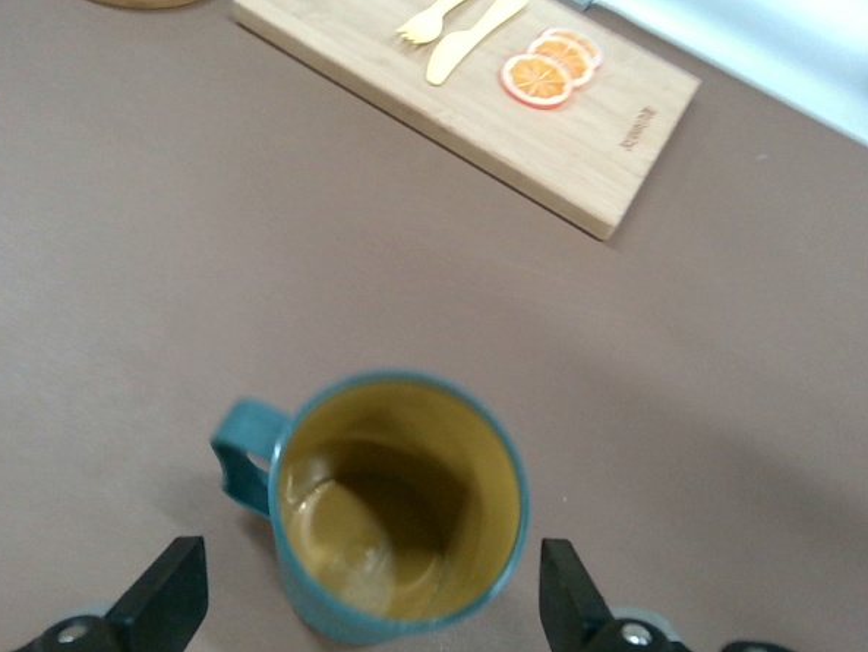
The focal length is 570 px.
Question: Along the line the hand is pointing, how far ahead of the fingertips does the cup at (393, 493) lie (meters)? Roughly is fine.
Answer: 0.10 meters in the pointing direction.

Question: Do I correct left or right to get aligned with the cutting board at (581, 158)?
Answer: Confirmed: right.

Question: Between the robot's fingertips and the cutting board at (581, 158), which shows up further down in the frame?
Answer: The robot's fingertips are further down in the frame.

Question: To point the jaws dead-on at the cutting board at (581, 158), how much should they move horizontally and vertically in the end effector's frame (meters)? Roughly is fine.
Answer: Shift 0.14 meters right and 0.18 meters up.

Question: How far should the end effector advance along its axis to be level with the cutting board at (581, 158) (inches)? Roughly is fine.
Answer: About 10 inches.

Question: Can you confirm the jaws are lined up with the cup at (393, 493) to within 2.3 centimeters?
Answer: Yes

